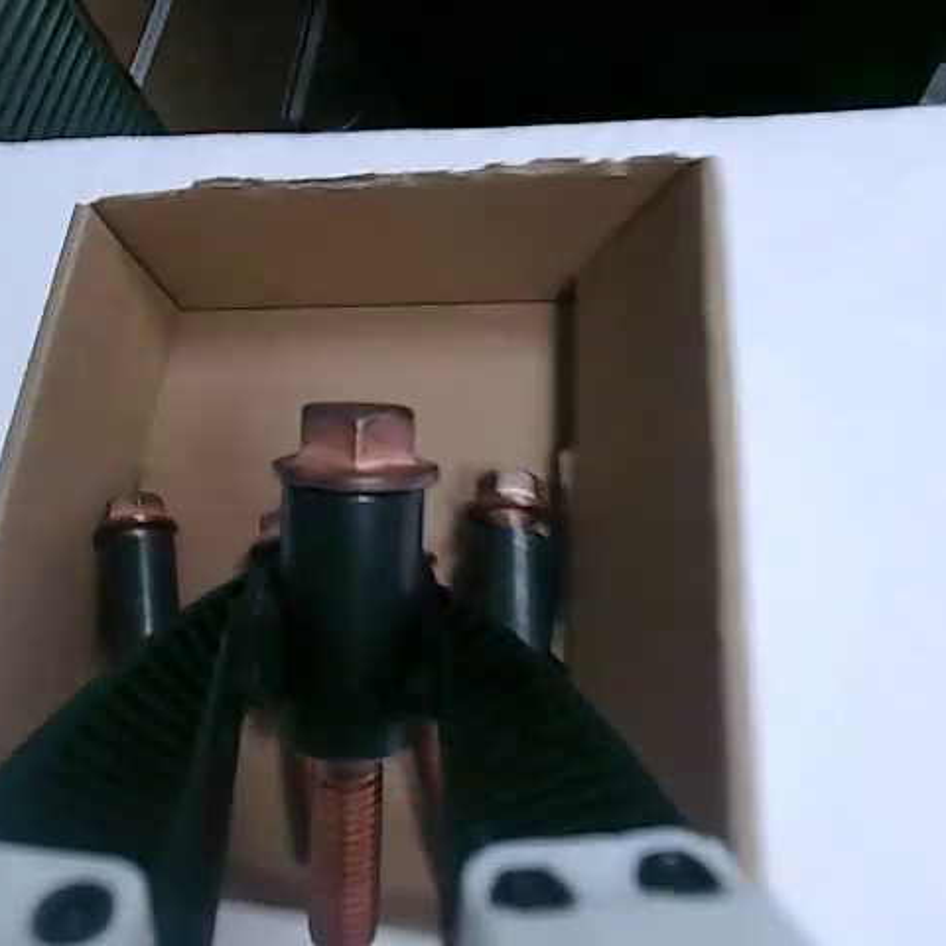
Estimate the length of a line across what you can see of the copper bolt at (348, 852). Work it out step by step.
Real size ≈ 1.1 cm
Endpoints: (311, 852), (380, 853)
Apparent size = √((380 - 311)² + (853 - 852)²) = 69 px
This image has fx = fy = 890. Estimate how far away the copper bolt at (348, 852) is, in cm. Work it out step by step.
Depth = focal length · real size / apparent size = 890 · 1.1 / 69 = 14.2 cm
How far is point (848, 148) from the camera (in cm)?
24.9
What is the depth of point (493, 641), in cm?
11.9
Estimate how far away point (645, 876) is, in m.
0.077
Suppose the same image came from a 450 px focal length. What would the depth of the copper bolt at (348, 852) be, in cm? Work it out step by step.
Depth = focal length · real size / apparent size = 450 · 1.1 / 69 = 7.2 cm
